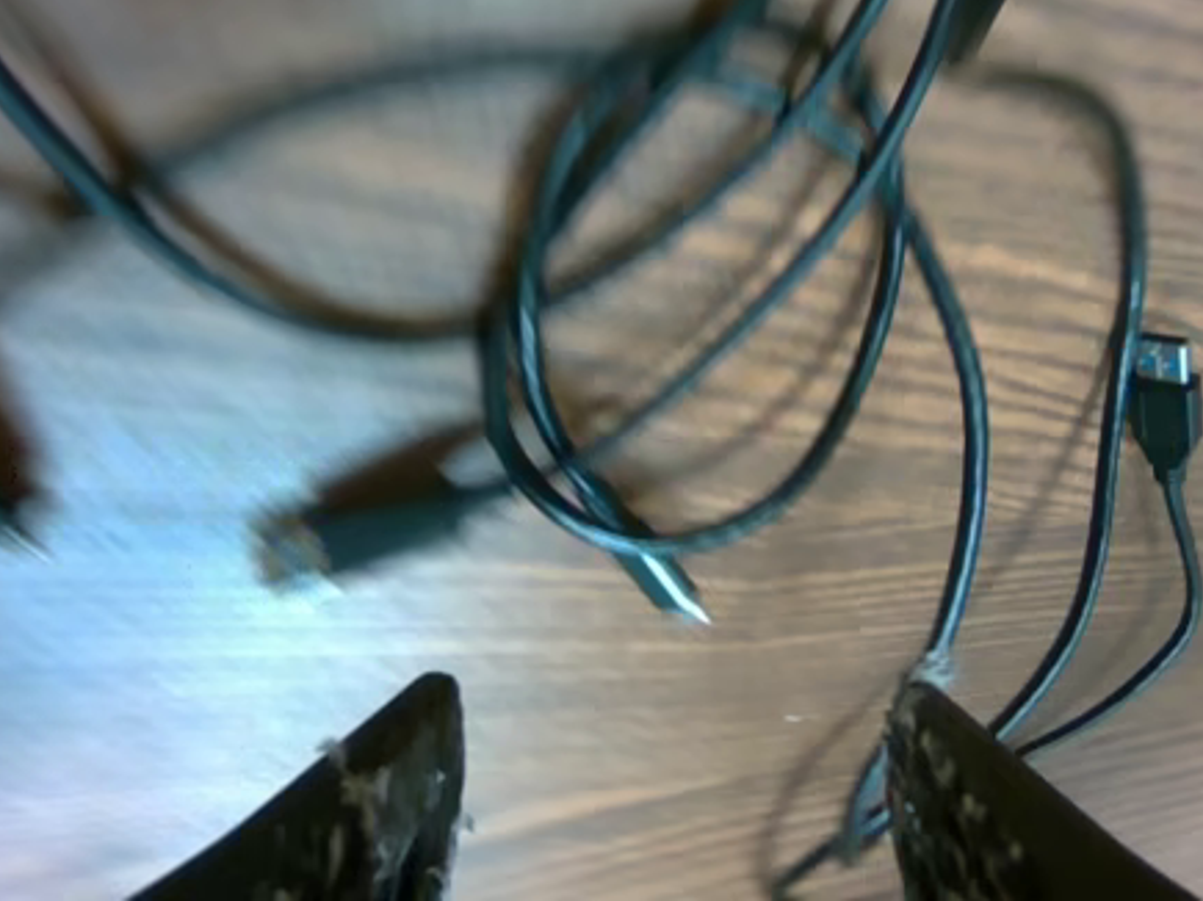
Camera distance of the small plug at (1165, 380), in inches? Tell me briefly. Measured from the camera, the small plug at (1165, 380) is 9 in away.
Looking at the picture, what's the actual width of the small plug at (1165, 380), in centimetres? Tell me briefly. The real-world width of the small plug at (1165, 380) is close to 2 cm.
